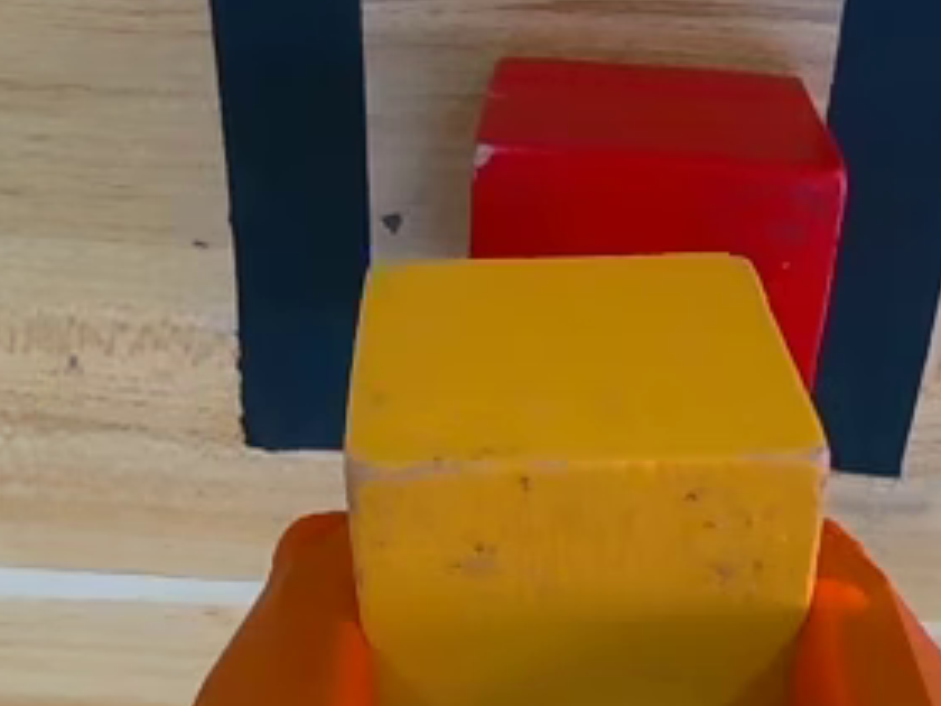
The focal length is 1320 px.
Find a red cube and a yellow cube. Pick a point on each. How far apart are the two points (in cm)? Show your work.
Red cube: pixel (657, 213), depth ≈ 14.2 cm
Yellow cube: pixel (583, 512), depth ≈ 10.9 cm
Difference across the image ≈ 3.3 cm
Depth difference = 14.2 - 10.9 = 3.3 cm
Straight-line distance = sqrt(difference across the image^2 + depth difference^2) = sqrt(3.3^2 + 3.3^2) = 4.7 cm
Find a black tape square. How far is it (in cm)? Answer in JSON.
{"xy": [287, 95], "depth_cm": 17.8}
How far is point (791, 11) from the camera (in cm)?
16.8
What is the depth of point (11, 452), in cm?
21.1
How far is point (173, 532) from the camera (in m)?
0.217
